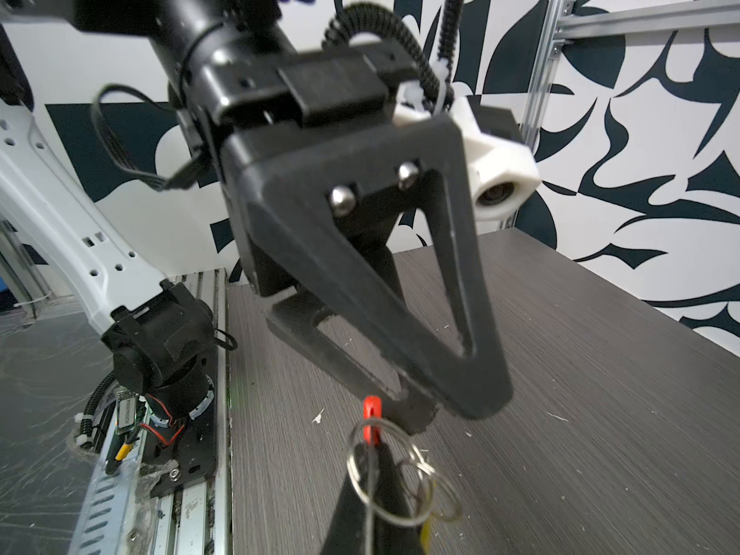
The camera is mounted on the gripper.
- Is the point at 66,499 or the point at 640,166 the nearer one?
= point at 66,499
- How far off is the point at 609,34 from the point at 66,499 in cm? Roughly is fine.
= 98
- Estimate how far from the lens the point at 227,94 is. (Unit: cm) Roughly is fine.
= 8
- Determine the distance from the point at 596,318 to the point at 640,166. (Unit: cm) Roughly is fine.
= 28
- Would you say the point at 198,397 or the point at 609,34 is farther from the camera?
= point at 609,34
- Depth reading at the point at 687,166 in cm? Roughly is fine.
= 51
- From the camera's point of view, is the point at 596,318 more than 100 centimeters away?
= no
